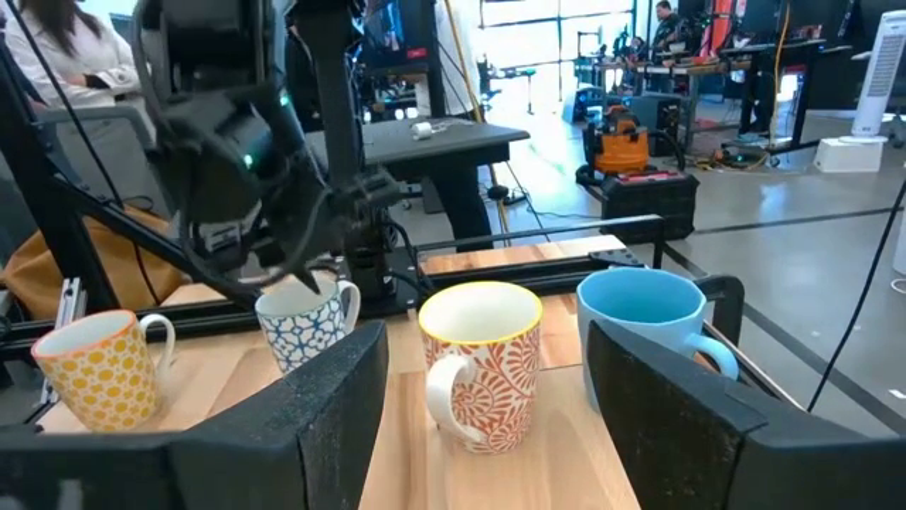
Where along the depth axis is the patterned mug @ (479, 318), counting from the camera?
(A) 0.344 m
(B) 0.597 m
(A) 0.344 m
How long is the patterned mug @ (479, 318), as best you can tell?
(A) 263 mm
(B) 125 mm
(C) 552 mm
(B) 125 mm
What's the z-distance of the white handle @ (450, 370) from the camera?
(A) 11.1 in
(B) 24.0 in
(A) 11.1 in
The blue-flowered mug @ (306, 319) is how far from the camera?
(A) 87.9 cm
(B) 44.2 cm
(B) 44.2 cm
